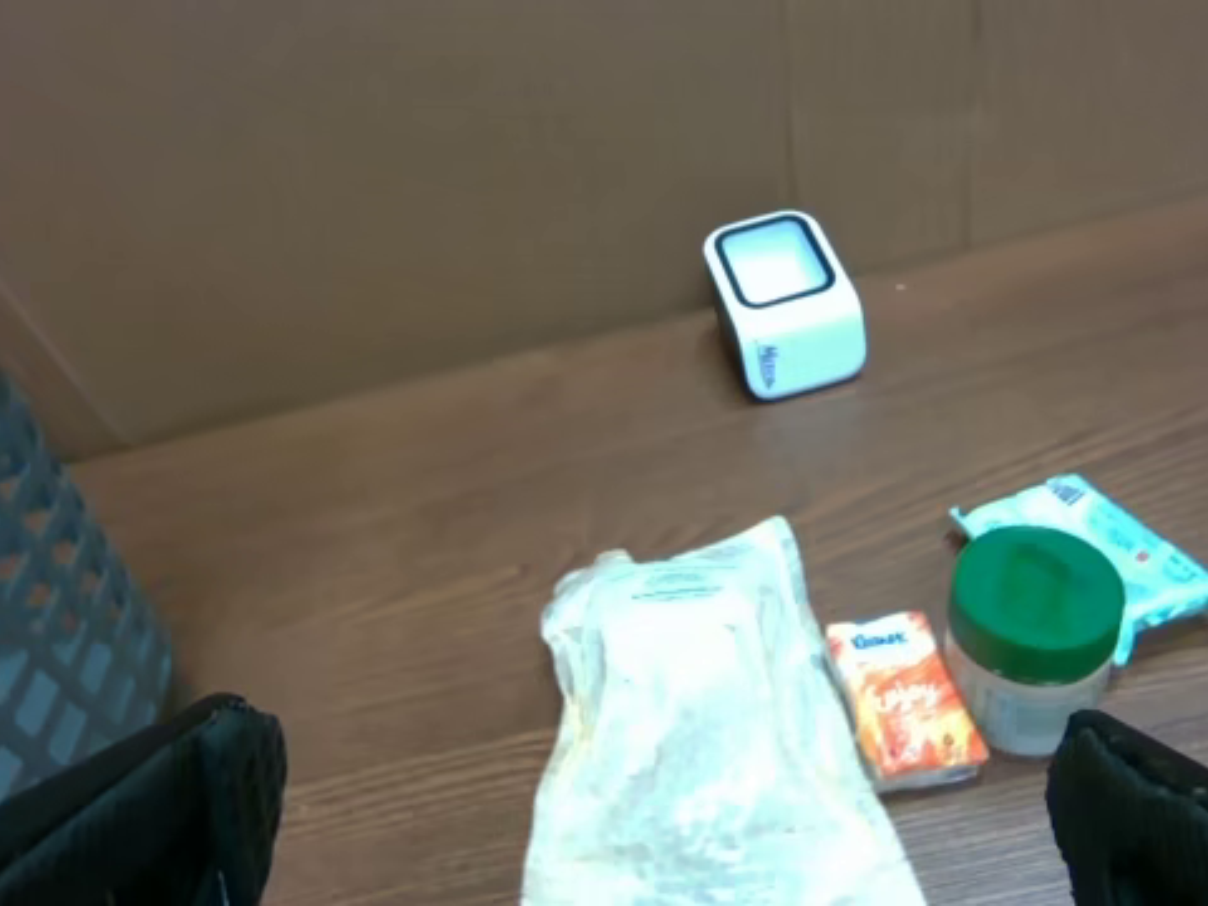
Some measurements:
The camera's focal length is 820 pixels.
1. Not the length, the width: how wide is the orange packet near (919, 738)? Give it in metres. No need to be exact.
0.05
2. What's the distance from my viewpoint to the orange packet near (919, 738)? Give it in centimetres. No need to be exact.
35
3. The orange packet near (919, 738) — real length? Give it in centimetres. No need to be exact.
8
